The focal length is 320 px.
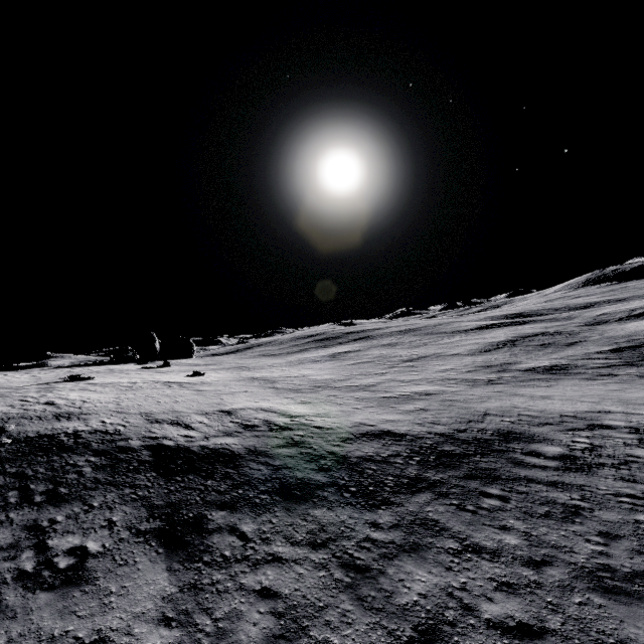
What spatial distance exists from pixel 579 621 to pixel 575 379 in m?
20.3

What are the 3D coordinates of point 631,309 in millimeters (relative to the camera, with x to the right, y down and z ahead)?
(49098, -1996, 51094)

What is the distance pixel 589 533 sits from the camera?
8883 mm

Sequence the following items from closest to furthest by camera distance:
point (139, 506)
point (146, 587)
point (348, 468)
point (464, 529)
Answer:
point (146, 587), point (464, 529), point (139, 506), point (348, 468)

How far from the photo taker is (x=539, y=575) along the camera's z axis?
782 cm

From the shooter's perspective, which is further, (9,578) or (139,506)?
(139,506)

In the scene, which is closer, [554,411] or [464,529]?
[464,529]

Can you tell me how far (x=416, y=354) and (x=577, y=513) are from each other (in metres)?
35.3

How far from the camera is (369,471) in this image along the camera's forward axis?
44.0 ft

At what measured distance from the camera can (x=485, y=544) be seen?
8.97 m

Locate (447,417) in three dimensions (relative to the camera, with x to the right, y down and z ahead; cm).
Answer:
(720, 547, 1852)

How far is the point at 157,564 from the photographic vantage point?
30.1 feet

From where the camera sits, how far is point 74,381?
113ft

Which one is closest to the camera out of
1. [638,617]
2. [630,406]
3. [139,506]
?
[638,617]

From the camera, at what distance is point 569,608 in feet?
22.8

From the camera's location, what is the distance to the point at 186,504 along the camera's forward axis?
464 inches

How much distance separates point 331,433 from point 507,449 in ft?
27.7

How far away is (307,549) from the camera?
31.0 feet

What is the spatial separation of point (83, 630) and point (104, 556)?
226cm

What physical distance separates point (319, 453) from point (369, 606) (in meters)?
7.74

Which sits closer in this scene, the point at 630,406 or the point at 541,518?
the point at 541,518

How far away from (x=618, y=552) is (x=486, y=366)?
23.5m

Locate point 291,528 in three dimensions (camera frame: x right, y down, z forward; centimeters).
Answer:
(-99, 668, 1041)
